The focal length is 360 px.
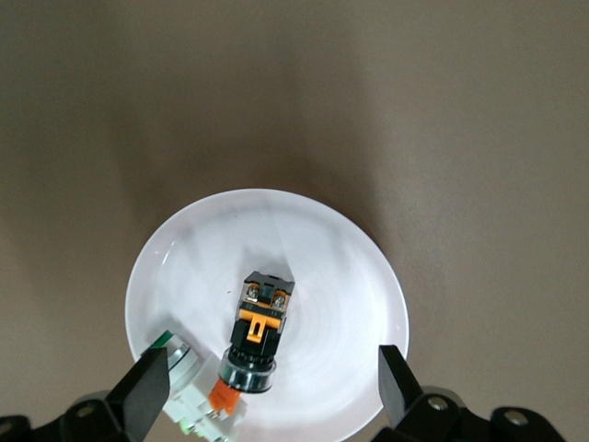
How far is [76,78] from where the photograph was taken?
0.752ft

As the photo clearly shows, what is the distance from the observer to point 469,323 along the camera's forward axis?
23.0 centimetres

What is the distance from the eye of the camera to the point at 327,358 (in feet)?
0.79

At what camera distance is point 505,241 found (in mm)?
217

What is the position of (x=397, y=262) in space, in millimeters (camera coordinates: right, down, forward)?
(64, 26, 228)

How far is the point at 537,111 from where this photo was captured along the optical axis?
7.92 inches

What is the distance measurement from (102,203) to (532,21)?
0.28m

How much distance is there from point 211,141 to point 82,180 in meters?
0.10

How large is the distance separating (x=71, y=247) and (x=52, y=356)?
3.66 inches

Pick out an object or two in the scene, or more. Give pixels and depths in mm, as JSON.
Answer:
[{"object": "orange switch", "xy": [260, 327], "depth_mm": 205}]

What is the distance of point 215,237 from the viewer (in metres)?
0.23

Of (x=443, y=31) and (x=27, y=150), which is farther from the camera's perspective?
(x=27, y=150)

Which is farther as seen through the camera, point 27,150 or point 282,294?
point 27,150

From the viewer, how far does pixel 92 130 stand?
23.5 centimetres

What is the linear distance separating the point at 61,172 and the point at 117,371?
153mm

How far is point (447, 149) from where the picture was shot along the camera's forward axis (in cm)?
21.1

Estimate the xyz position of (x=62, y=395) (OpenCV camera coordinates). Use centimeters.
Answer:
(-18.6, 13.7, 28.0)
